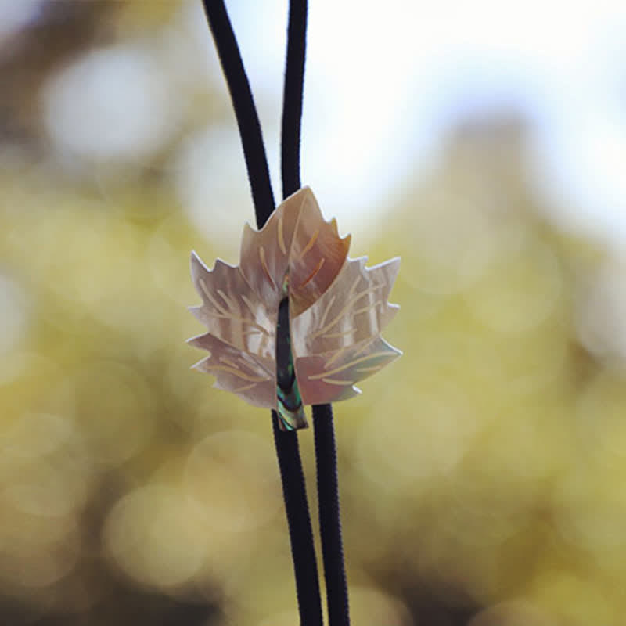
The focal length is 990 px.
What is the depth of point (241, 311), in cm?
20.2
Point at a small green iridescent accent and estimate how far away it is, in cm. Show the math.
Position in the image: (287, 372)
Opposite edges: (286, 275), (292, 429)
Size in pixels = sqrt((292 - 286)**2 + (429 - 275)**2) = 154 px
Real size ~ 3.0 cm
Depth = focal length * real size / size in pixels = 990 * 3.0 / 154 = 19.3 cm
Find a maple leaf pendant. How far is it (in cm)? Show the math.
Position in the image: (294, 314)
Opposite edges: (268, 408), (311, 192)
Size in pixels = sqrt((311 - 268)**2 + (408 - 192)**2) = 220 px
Real size ~ 4.5 cm
Depth = focal length * real size / size in pixels = 990 * 4.5 / 220 = 20.2 cm
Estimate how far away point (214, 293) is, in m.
0.20
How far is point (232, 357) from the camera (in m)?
0.21
